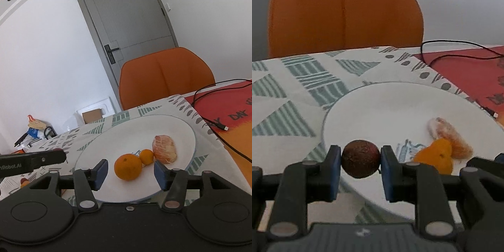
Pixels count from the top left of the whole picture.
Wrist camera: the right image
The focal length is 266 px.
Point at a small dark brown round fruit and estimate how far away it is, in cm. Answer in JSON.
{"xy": [361, 158], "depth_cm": 13.6}
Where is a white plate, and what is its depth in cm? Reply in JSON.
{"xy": [386, 104], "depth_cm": 32.4}
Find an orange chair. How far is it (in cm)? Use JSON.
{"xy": [343, 8], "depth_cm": 73.7}
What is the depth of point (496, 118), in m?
0.38
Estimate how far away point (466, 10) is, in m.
0.92
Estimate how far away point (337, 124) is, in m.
0.27
